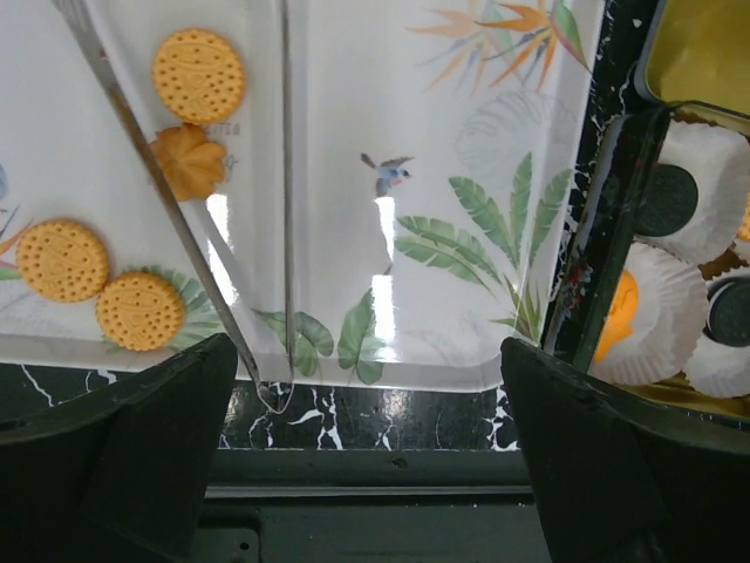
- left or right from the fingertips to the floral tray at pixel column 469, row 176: right
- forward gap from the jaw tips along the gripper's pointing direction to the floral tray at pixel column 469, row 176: 150 mm
